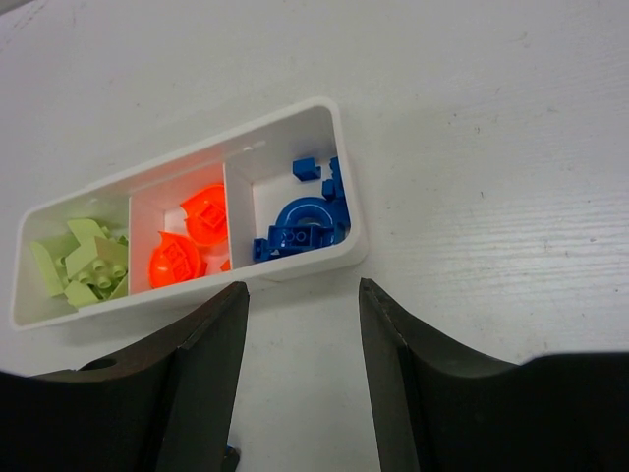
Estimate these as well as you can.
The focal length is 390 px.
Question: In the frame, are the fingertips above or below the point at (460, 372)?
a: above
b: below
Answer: a

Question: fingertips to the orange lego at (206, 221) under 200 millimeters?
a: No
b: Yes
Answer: b

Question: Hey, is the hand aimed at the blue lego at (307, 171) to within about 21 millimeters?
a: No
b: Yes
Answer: a

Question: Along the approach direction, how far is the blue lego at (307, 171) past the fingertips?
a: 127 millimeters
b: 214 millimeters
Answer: a

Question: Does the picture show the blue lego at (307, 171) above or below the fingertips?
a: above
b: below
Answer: a

